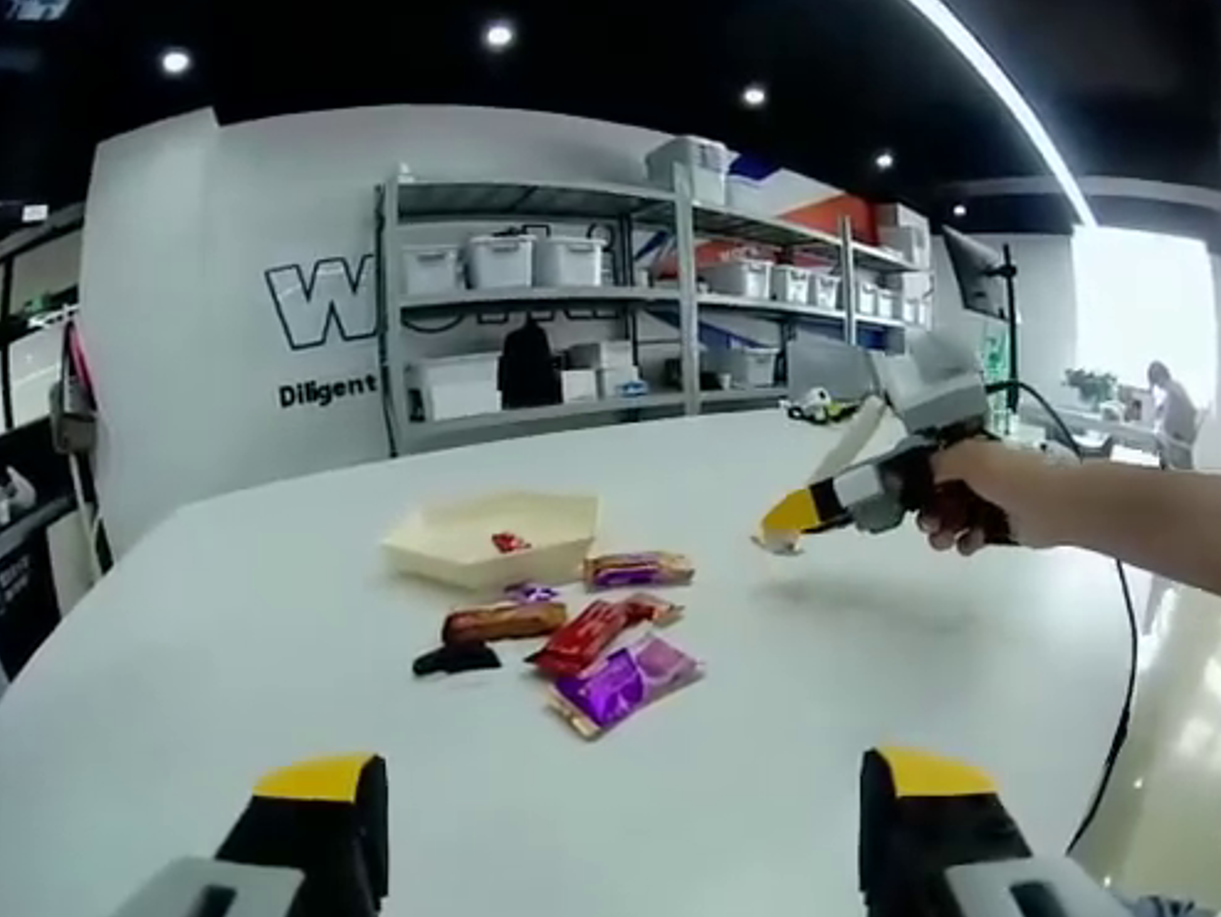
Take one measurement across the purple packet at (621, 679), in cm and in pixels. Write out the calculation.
Real size ≈ 3.4 cm
Endpoints: (608, 655), (639, 709)
Apparent size = √((639 − 608)² + (709 − 655)²) = 62 px
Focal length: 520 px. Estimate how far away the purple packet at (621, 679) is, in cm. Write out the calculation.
Distance = focal length × real size / apparent size = 520 × 3.4 / 62 = 28.5 cm
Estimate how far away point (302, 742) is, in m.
0.230
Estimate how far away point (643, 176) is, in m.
2.834
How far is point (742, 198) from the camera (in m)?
2.716
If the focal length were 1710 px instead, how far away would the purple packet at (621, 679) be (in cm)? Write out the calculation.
Distance = focal length × real size / apparent size = 1710 × 3.4 / 62 = 93.8 cm
